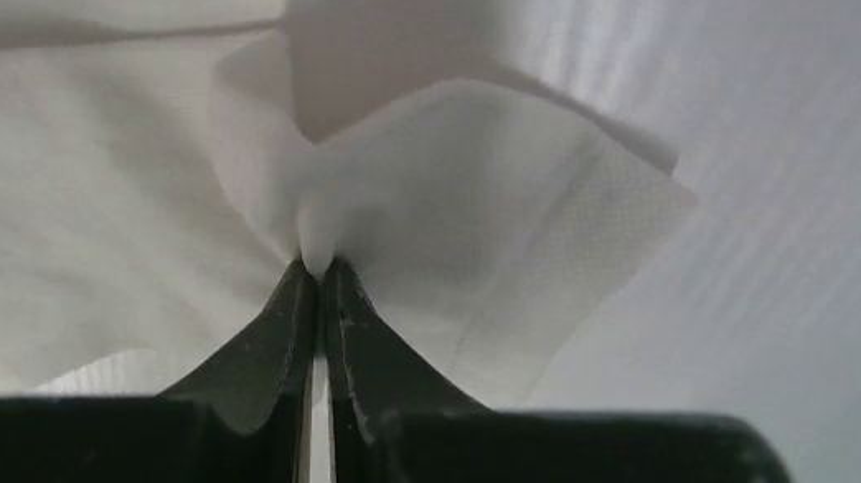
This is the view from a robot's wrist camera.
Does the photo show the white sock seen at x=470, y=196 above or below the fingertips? In the photo, the white sock seen at x=470, y=196 is above the fingertips.
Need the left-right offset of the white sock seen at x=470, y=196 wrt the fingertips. The off-center distance of the white sock seen at x=470, y=196 from the gripper centerline is 3.0 cm to the right.
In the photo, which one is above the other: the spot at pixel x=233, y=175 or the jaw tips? In the photo, the spot at pixel x=233, y=175 is above the jaw tips.
